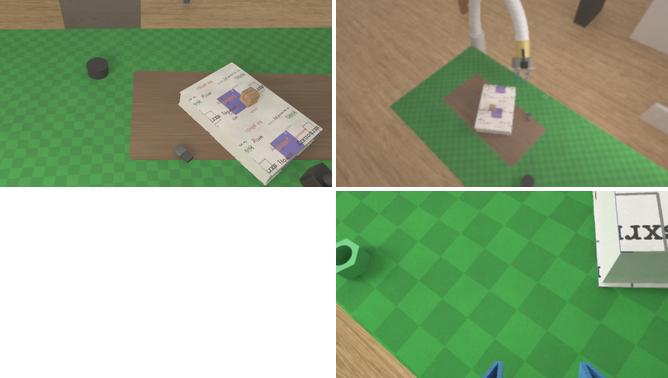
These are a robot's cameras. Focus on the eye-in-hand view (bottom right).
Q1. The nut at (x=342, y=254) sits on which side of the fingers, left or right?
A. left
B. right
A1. A. left

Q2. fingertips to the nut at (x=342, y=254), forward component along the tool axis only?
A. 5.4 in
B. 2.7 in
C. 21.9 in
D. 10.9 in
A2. B. 2.7 in

